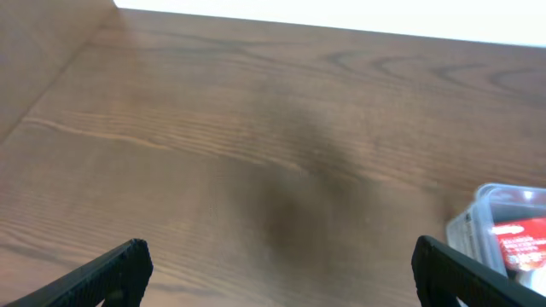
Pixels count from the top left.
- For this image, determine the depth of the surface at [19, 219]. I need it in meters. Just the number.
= 0.385
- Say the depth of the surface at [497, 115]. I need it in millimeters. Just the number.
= 447
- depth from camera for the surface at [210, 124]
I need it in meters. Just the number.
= 0.458
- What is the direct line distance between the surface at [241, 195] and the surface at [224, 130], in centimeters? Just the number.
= 11.9
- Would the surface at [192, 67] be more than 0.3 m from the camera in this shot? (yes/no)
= yes
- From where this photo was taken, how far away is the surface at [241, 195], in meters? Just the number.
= 0.393
